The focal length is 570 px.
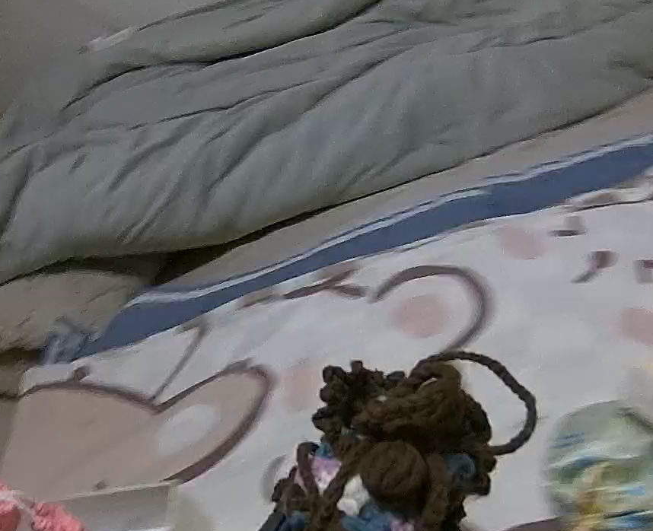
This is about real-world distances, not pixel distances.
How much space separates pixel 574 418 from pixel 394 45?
1.942ft

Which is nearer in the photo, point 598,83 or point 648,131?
point 648,131

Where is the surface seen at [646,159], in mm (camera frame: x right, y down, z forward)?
(291, -112, 466)

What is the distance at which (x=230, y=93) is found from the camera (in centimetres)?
77.9

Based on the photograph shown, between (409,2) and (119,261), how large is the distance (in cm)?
57.3

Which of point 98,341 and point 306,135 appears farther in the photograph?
point 306,135

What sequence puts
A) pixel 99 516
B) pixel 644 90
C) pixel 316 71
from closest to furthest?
pixel 99 516 → pixel 644 90 → pixel 316 71

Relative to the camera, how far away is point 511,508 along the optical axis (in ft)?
0.913

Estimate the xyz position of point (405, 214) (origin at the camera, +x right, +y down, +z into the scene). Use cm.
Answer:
(7.9, -5.4, 57.9)

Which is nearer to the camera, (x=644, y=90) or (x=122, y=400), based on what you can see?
(x=122, y=400)

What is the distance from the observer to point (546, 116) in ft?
1.981

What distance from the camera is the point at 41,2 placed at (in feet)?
3.476

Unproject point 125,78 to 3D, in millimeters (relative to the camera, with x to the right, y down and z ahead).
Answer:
(-329, -321, 870)

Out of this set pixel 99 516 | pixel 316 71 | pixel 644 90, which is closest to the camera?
pixel 99 516

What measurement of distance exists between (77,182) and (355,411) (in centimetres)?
66.1

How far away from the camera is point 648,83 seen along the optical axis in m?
0.583

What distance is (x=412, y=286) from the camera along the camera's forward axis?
456 mm

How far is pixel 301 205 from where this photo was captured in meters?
0.681

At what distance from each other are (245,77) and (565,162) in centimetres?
47.2

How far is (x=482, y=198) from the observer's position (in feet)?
1.764

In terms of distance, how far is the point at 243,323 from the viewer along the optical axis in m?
0.522

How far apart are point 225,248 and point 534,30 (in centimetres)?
47.4

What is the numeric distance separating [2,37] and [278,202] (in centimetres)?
93.3
